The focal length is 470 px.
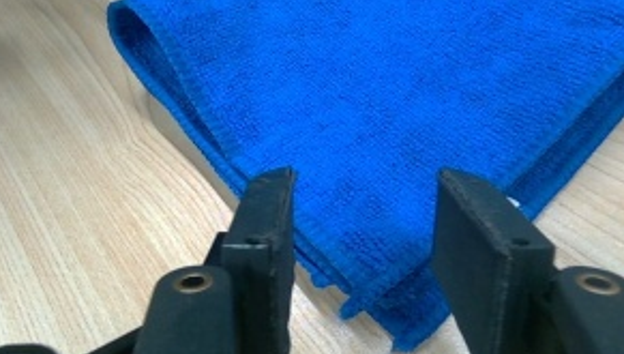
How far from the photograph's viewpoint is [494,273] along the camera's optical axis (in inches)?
2.73

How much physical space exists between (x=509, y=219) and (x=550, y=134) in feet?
0.239

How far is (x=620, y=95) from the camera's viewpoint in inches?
6.15

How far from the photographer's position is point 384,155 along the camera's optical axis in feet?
0.481

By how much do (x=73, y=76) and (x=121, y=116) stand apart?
0.140 feet

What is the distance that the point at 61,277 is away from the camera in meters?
0.162

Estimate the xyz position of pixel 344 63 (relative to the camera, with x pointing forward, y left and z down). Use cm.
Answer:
(17.0, -1.2, -4.2)

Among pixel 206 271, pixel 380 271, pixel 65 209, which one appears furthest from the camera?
pixel 65 209

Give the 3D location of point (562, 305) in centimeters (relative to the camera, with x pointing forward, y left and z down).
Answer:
(6.1, -3.4, 1.7)

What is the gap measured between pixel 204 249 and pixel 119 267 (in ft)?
0.101

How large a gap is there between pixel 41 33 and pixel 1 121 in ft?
0.189

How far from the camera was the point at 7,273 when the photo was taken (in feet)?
0.551

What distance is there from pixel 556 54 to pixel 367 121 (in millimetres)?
63

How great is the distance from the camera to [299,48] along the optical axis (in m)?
0.174

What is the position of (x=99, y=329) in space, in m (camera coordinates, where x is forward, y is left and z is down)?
(0.149, 0.067, 0.048)

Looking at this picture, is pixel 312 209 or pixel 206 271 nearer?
pixel 206 271

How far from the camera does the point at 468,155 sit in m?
0.140

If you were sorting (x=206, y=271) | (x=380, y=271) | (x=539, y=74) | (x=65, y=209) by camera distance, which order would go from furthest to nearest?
(x=65, y=209) > (x=539, y=74) > (x=380, y=271) > (x=206, y=271)

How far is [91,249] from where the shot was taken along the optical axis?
166mm

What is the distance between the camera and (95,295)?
0.512ft

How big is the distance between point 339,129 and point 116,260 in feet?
0.291

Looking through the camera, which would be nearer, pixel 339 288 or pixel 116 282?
pixel 339 288

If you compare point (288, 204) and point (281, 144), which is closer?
point (288, 204)
